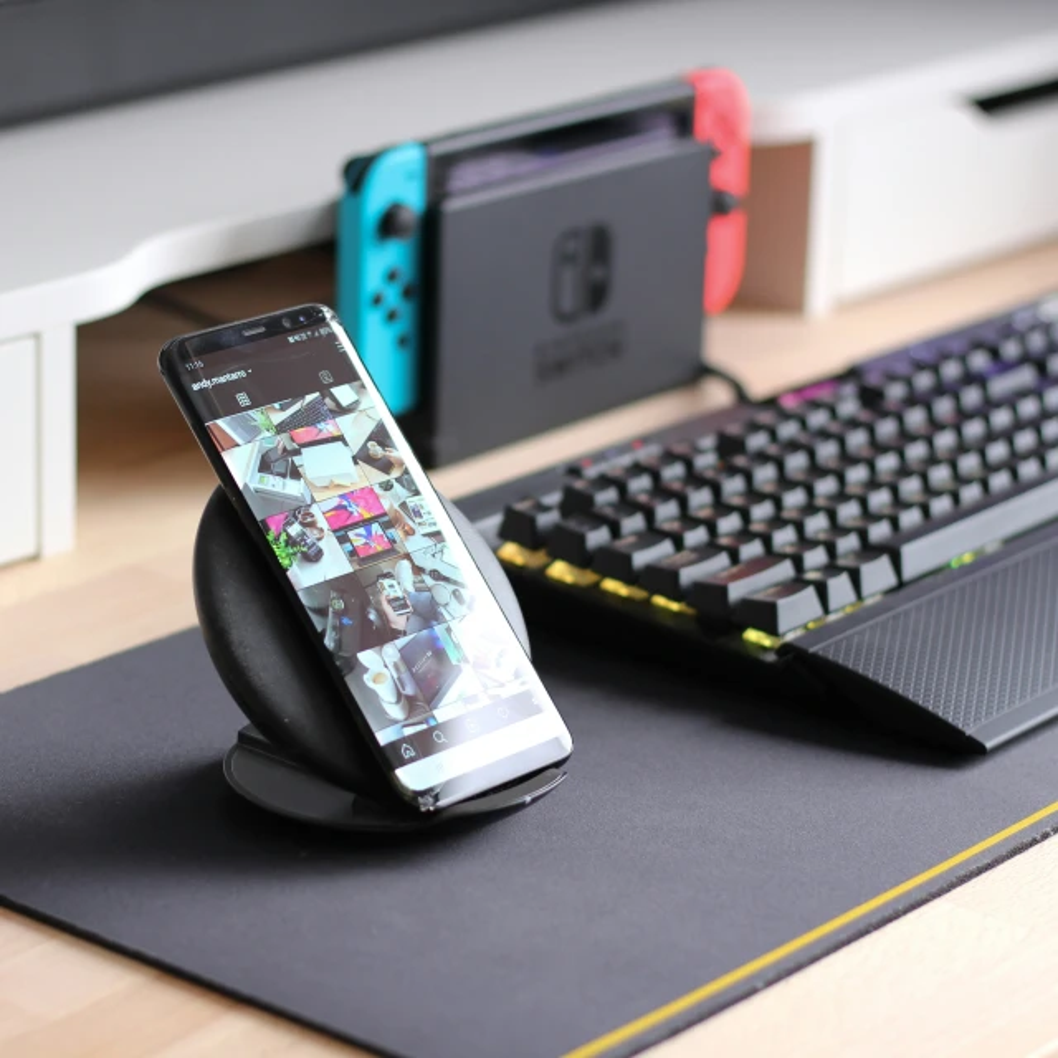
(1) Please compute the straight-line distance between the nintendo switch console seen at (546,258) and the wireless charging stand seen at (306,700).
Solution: I'd say 327 millimetres.
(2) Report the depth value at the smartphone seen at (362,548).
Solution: Estimated at 884 millimetres.
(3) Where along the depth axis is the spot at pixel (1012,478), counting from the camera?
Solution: Looks like 1076 millimetres.
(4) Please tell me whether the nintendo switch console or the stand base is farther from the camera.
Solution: I'd go with the nintendo switch console.
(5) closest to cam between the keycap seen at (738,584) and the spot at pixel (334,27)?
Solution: That's the keycap seen at (738,584).
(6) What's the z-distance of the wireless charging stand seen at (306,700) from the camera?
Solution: 866 millimetres or so.
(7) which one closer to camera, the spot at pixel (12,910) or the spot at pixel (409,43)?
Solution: The spot at pixel (12,910) is the nearer one.
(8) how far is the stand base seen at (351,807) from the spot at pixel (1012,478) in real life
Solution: Straight line: 313 millimetres.
